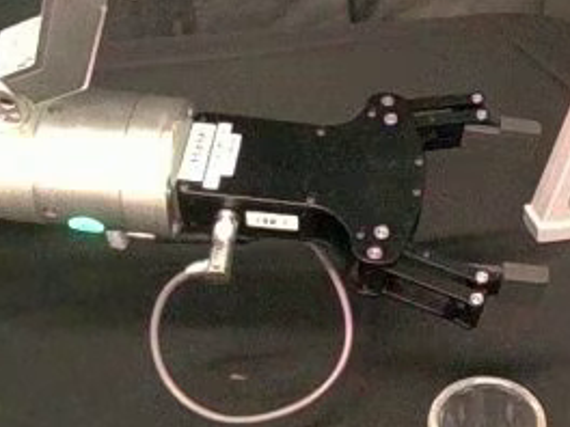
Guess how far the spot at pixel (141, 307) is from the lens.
17.9 inches
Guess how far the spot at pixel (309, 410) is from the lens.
15.3 inches
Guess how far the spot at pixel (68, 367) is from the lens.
16.6 inches
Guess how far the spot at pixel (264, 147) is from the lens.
13.7 inches
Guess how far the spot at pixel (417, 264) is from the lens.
12.9 inches
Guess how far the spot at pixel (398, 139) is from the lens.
13.9 inches
